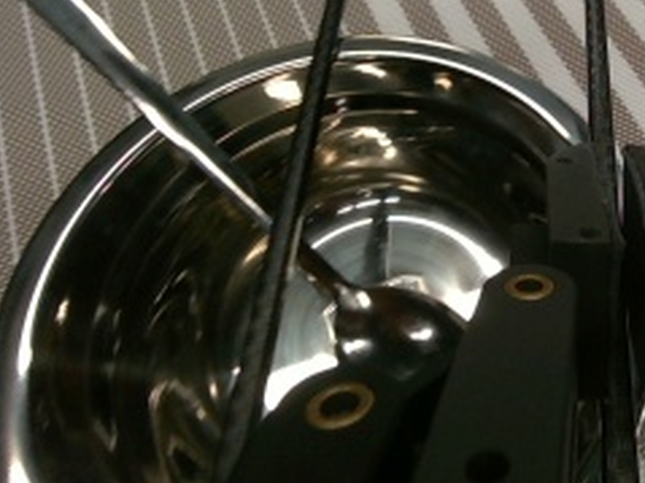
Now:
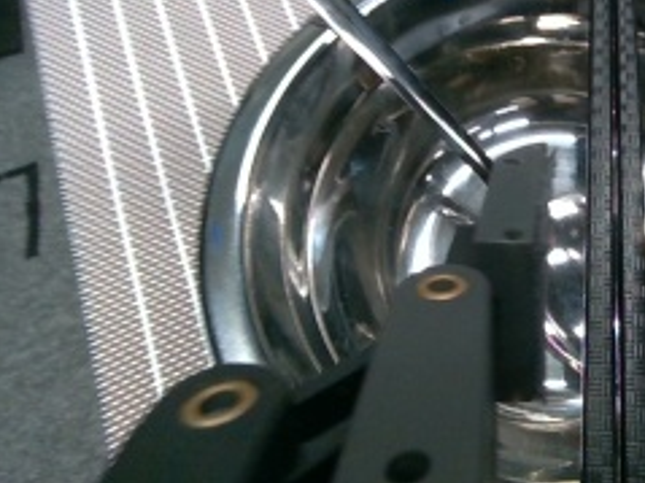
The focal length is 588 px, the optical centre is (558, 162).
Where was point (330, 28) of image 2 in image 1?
[150, 135]
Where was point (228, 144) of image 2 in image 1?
[34, 243]
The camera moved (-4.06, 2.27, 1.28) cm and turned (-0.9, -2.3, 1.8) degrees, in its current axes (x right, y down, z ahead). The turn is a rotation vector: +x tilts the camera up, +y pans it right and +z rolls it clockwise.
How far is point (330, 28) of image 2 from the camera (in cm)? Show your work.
Match in image 1: (150, 135)
Lens distortion: small
Without the rotation = (150, 135) rotated by (0.9, 2.3, -1.8) degrees = (183, 139)
Parallax in x = 183 - 330 = -147 px
Pixels from centre = 183 - 558 = -375 px
Depth = (focal length * move right - pixels from centre * move ahead) / parallax = (588 * (-4.06) - (-375) * 1.28) / (-147) = (-2387.28 - (-480)) / (-147) = -1907.28 / (-147) = 13.0 cm
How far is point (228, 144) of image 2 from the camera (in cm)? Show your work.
Match in image 1: (34, 243)
Lens distortion: too large to triangulate
Depth by eye: about 11.7 cm
